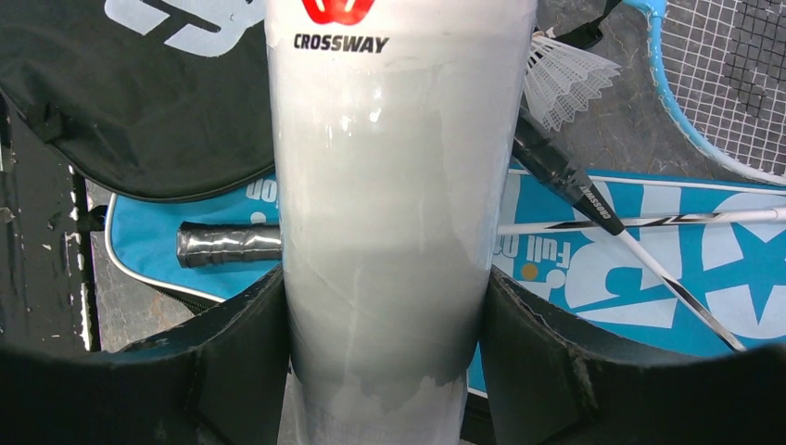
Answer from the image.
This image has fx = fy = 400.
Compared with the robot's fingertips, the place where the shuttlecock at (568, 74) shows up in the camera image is higher.
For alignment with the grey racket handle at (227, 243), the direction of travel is left.
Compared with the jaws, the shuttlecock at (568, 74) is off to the right.
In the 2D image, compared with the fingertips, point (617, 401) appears lower.
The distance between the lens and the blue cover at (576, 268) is 10.8 in.
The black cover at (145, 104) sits 7.9 in from the gripper's fingertips.
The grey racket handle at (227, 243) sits 9.8 in from the camera.
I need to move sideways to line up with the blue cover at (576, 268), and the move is 5.1 in right.
